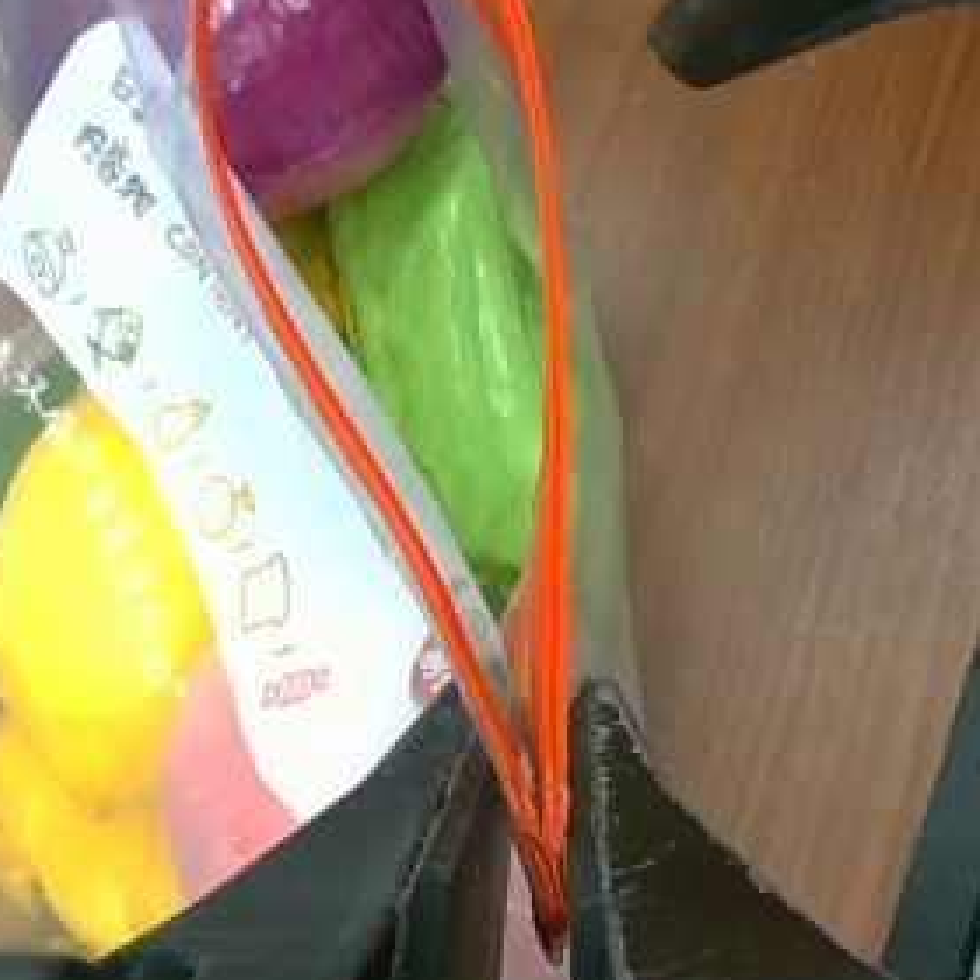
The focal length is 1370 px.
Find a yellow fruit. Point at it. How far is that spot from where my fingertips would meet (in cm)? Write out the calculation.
Where the fingertips would meet: at (538, 709), depth ≈ 14.8 cm
Yellow fruit: at (89, 596), depth ≈ 21.3 cm
Ahead = object depth - fingertip depth = 21.3 - 14.8 = 6.5 cm
Right of the fingertips ≈ -7.4 cm
Down from the fingertips ≈ -0.7 cm
Straight-line distance = √(ahead² + right² + down²) = √(6.5² + (-7.4)² + (-0.7)²) = 9.9 cm
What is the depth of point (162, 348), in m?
0.205
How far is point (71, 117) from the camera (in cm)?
20.7
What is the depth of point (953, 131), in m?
0.372
